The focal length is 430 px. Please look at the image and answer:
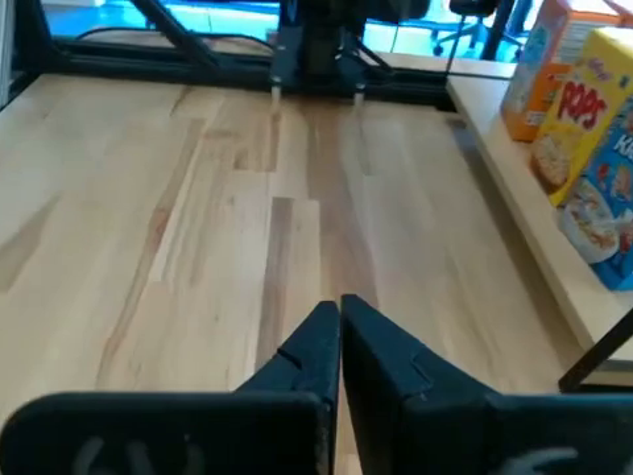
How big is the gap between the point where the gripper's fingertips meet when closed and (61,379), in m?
0.231

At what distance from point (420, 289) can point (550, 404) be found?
0.317 metres

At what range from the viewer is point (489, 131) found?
1.491 ft

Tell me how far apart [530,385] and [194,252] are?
264mm

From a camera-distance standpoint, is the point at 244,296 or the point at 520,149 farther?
the point at 520,149

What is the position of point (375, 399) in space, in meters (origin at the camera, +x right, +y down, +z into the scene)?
(0.010, 0.028, 0.073)

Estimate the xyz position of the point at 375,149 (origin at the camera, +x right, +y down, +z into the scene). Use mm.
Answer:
(66, -100, 491)

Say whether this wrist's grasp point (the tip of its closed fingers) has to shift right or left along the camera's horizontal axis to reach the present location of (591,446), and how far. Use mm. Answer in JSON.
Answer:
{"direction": "right", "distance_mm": 17}

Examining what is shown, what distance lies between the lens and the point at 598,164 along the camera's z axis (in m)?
0.310

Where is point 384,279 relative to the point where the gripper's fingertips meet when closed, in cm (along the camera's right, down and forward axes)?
(4.8, 1.5, 23.9)

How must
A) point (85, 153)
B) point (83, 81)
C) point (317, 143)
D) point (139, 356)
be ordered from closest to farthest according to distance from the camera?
point (139, 356) → point (85, 153) → point (317, 143) → point (83, 81)

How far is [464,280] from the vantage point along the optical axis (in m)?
0.358

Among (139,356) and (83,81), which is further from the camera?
(83,81)

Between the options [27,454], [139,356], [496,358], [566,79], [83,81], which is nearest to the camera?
[27,454]

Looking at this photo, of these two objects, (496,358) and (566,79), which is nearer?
(496,358)

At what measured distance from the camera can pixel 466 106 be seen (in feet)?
1.622

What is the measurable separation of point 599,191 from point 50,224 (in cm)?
42.6

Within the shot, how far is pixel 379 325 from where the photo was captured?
0.087 m

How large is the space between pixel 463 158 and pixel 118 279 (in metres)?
0.385

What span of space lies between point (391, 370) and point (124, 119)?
50.0cm

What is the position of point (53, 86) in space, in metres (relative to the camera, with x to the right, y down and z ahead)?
(-0.331, -0.190, 0.520)

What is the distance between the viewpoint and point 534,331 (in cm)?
32.7

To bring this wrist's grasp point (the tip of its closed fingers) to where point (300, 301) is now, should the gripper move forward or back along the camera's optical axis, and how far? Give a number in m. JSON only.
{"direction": "forward", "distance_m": 0.213}

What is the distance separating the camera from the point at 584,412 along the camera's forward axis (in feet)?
0.119

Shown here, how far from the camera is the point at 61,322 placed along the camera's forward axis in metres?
0.285

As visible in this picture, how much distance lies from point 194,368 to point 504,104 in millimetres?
416

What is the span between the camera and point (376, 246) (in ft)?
1.235
